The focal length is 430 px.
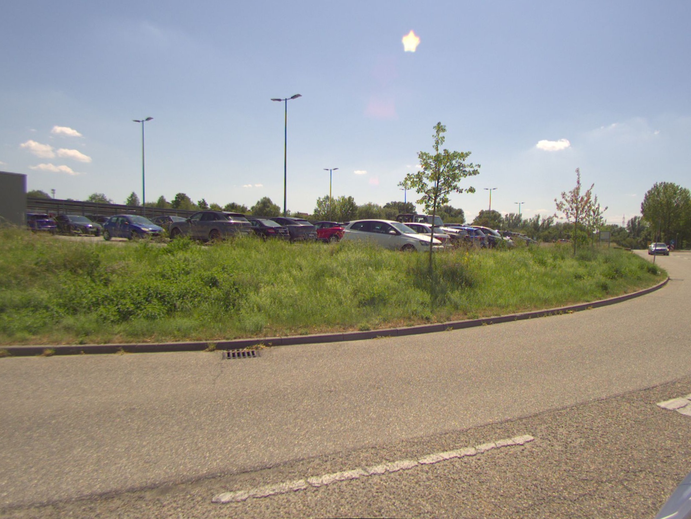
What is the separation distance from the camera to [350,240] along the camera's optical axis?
1317 centimetres

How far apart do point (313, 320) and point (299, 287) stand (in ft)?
5.10

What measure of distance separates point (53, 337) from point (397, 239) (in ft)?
34.7

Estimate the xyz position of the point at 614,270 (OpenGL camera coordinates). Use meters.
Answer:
(9.56, -0.39, -14.85)

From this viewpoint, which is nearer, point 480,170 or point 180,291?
point 180,291

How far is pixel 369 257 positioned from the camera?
1148 cm

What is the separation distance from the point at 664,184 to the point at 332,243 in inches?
2997

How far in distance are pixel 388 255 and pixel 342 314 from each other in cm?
424

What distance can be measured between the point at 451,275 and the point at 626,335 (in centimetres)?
419

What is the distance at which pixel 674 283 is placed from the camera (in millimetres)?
15705

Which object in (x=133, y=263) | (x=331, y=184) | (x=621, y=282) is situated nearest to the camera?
(x=133, y=263)

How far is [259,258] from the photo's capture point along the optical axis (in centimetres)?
1007

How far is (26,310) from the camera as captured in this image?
6718 mm

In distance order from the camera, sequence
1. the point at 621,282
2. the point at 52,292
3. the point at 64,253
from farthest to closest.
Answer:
1. the point at 621,282
2. the point at 64,253
3. the point at 52,292

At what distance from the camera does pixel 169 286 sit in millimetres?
7922

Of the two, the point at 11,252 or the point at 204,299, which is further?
the point at 11,252

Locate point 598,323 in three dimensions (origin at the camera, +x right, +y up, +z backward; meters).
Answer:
(4.96, -1.20, -8.20)

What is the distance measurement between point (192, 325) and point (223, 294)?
1144 millimetres

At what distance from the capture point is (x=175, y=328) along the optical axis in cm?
663

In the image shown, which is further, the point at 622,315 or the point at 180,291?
the point at 622,315

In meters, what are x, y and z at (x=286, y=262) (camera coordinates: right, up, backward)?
(-1.35, -0.07, -9.98)

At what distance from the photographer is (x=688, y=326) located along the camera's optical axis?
314 inches

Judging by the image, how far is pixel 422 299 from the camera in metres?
8.80
